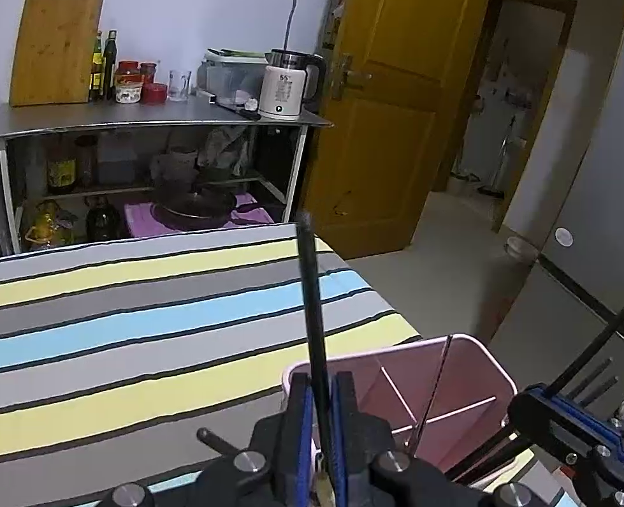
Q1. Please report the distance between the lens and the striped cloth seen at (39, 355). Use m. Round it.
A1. 0.3 m.

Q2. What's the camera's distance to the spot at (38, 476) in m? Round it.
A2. Approximately 0.2 m.

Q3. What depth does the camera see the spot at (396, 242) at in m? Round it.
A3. It's roughly 2.1 m from the lens.

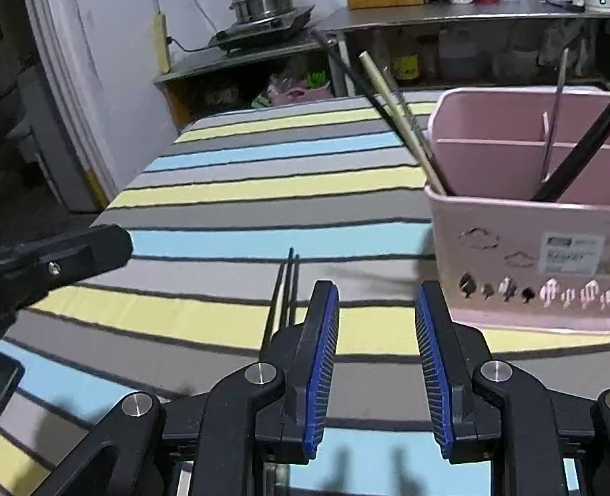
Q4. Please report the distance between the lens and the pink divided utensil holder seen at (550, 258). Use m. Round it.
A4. 0.2 m.

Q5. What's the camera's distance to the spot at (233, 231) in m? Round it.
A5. Approximately 0.4 m.

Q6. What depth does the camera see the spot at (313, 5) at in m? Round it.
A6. It's roughly 1.4 m from the lens.

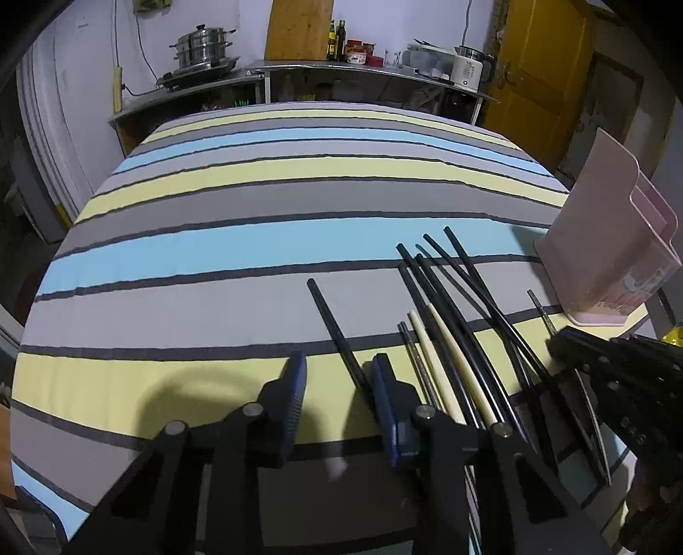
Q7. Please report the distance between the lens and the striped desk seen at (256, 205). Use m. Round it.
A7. 0.2 m.

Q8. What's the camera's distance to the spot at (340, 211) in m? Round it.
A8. Approximately 0.2 m.

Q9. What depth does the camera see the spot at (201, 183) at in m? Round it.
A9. It's roughly 0.2 m from the lens.

